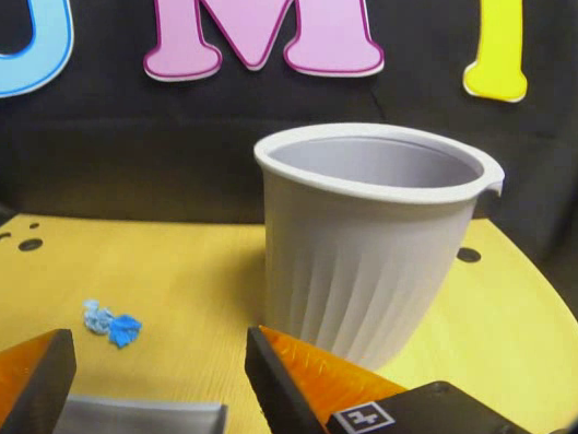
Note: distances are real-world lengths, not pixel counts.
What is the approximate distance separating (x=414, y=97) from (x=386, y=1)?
6.63 inches

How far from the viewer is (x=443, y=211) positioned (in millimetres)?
221

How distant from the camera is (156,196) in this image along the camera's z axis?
57.3 cm

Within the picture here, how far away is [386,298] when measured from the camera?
0.269 meters

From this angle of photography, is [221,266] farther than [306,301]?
Yes

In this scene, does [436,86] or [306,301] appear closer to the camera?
[306,301]

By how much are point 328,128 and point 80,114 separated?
382 mm

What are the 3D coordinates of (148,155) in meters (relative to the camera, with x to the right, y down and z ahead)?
(-0.224, -0.112, 0.519)

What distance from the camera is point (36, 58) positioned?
14.78 inches

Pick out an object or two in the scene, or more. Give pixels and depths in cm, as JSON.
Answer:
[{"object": "trash", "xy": [120, 327], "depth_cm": 35.9}, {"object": "bin", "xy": [366, 241], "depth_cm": 23.9}]

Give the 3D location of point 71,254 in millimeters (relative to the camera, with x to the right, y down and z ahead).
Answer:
(-371, 83, 521)

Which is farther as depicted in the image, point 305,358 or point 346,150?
point 346,150

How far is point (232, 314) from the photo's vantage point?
434mm

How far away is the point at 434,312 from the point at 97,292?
0.480 metres

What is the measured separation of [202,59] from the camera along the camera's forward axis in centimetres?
43.4

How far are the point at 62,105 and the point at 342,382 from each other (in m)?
0.559

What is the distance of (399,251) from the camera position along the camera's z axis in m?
0.239

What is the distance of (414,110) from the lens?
516mm
